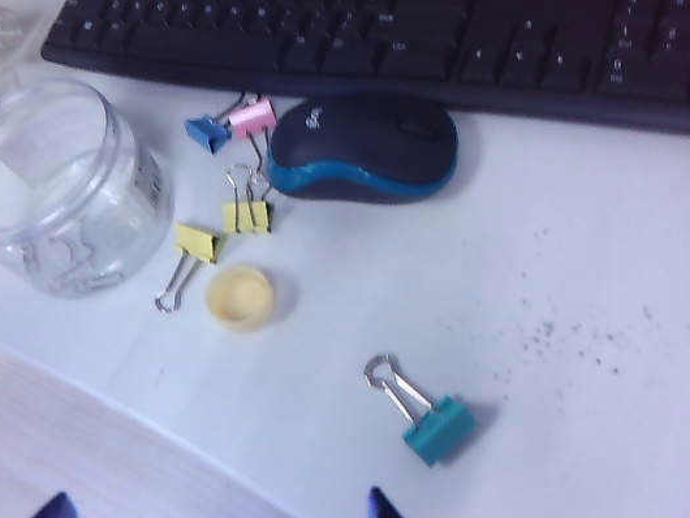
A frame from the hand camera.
Operator: From the camera's view, to sweep the teal clip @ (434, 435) away from the gripper, do you sweep to the right?
Robot: yes
Operator: After mirroring the image left-to-right, on which side of the gripper, right or left, would the teal clip sit?
Robot: left
Operator: If a hook dragged the black keyboard @ (573, 38) horizontally until it reached the nearer side edge of the picture, would it move left or right?
Robot: right
